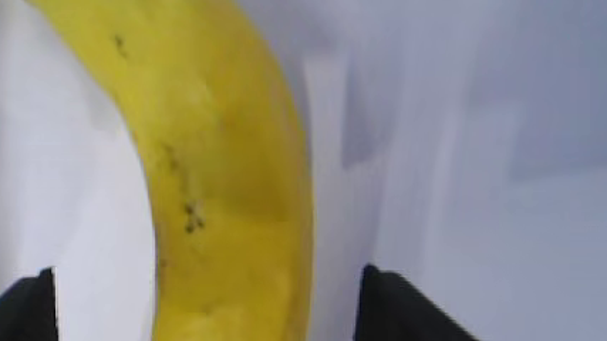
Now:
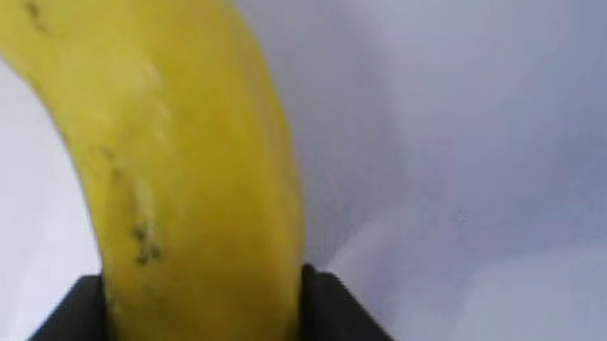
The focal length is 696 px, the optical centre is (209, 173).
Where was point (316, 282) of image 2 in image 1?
on the gripper
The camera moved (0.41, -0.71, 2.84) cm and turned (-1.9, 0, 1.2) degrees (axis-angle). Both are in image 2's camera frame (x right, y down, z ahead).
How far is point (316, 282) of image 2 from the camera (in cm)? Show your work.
Same point in image 1: it moves with the camera, so can't triangulate
Estimated depth ≈ 11.2 cm
